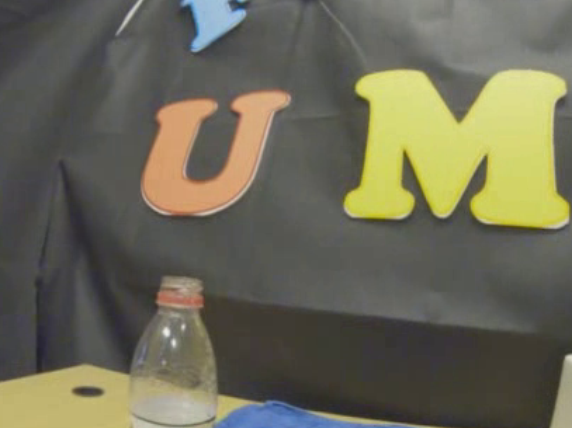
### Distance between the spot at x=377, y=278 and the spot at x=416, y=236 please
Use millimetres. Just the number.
97

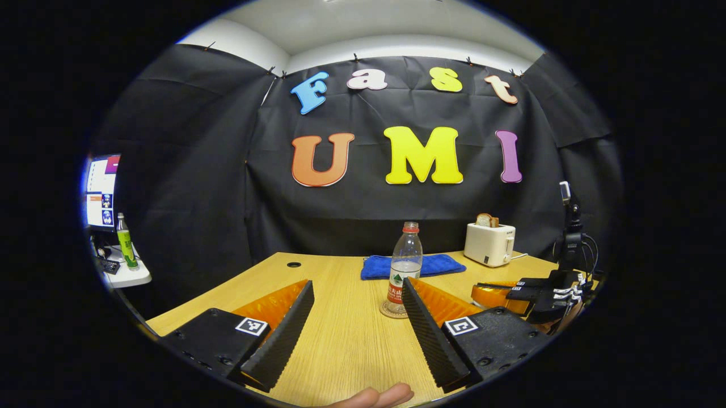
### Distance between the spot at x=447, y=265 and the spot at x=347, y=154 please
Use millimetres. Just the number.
612

